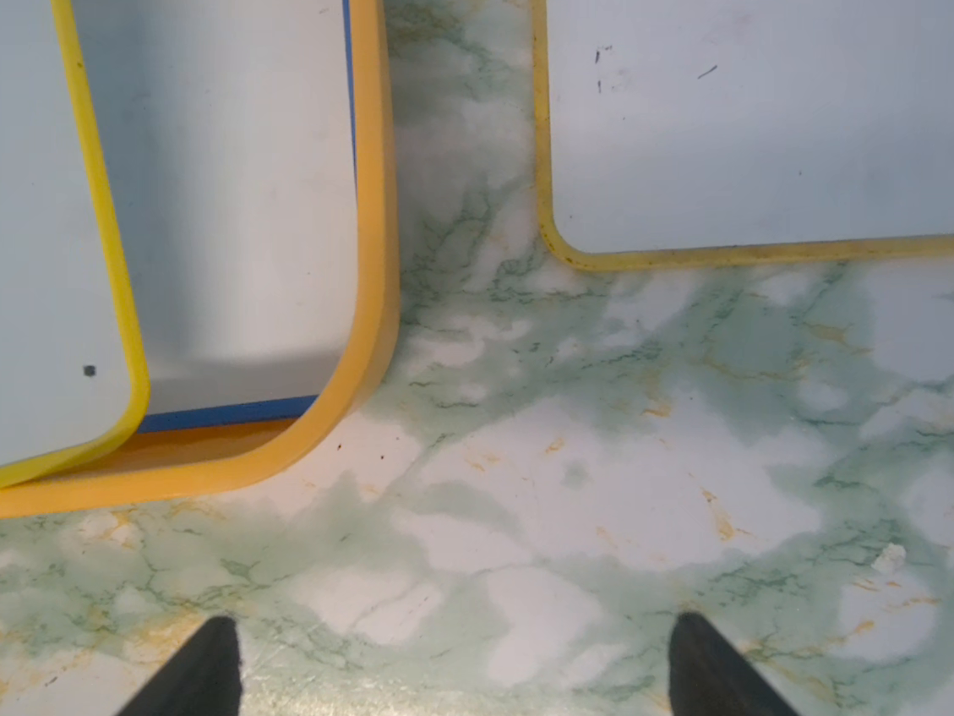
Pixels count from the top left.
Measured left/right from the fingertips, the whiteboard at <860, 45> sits 15.1 cm to the right.
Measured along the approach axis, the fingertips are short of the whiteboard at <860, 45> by 16.3 cm.
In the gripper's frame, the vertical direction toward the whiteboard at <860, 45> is up.
